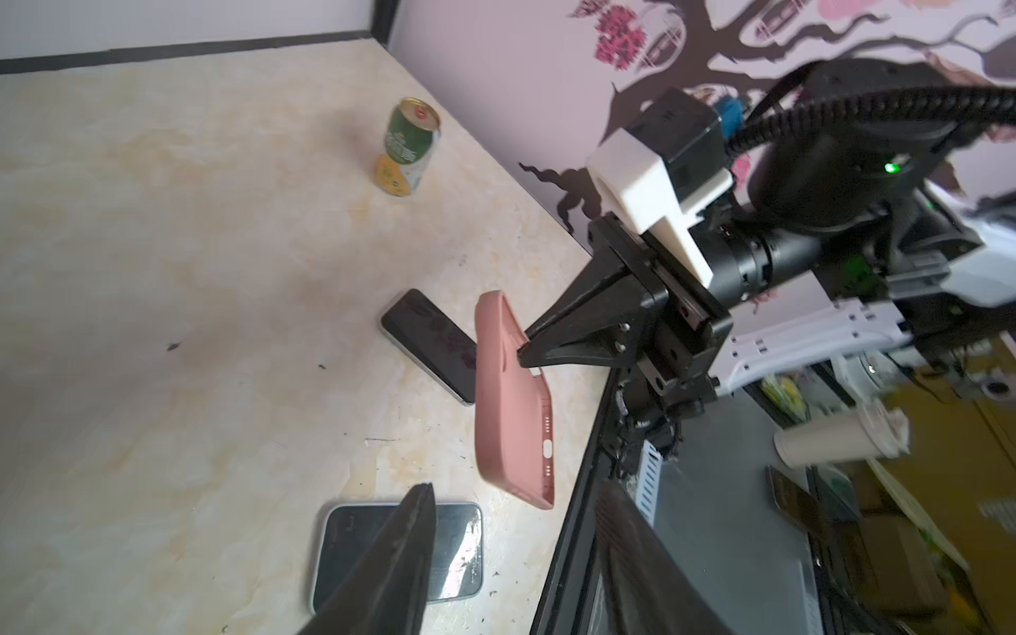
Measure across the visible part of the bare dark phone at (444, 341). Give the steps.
Physical span ≈ 6.8 cm
Edge pixels: (421, 366), (458, 327)
Apparent span = √((458 - 421)² + (366 - 327)²) = 54 px
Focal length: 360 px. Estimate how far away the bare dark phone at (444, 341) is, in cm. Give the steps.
Depth = focal length × physical span / apparent span = 360 × 6.8 / 54 = 45.3 cm
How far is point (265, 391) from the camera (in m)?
0.326
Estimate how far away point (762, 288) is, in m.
0.224
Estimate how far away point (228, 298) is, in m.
0.345
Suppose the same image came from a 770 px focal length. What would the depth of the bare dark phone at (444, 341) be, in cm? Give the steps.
Depth = focal length × physical span / apparent span = 770 × 6.8 / 54 = 97.0 cm
